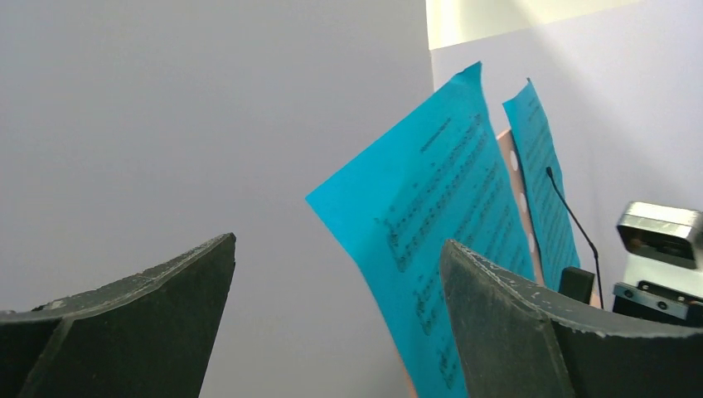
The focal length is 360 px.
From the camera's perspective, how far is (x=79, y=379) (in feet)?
0.213

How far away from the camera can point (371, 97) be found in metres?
0.788

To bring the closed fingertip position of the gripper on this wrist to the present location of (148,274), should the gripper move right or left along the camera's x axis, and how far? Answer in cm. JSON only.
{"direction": "left", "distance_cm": 4.9}

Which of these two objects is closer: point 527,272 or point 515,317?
point 515,317

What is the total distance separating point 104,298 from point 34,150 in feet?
1.412

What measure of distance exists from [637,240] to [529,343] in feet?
0.804

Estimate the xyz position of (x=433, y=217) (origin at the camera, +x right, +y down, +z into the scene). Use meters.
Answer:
(0.050, 0.010, 0.217)

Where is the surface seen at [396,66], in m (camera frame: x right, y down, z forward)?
(0.110, -0.322, 0.855)

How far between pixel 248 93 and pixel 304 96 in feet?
0.378

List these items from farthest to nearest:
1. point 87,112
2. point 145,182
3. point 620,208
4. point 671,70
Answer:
point 620,208 → point 671,70 → point 145,182 → point 87,112

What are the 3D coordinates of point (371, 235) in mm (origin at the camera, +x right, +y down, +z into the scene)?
(11, 17, 178)

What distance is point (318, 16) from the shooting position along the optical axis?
68.1cm

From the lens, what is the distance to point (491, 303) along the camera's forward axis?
3.69 inches

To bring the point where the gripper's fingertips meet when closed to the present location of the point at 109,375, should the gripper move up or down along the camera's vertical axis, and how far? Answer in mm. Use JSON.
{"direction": "down", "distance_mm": 18}

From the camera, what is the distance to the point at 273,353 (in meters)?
0.603

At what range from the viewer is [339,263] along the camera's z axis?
2.353ft

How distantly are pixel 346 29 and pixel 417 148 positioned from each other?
0.616m

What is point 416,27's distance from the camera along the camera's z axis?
3.016 feet

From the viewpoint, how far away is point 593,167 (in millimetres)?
756

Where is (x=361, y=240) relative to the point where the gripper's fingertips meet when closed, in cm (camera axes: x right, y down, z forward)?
(1.2, 0.1, 2.4)

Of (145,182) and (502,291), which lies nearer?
(502,291)

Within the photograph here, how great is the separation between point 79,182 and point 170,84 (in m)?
0.172

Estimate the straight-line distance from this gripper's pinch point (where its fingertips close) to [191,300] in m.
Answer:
0.060

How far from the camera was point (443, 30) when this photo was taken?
95.6 cm

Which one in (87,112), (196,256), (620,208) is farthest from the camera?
(620,208)

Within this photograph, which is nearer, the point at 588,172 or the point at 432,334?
the point at 432,334

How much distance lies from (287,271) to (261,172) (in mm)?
177
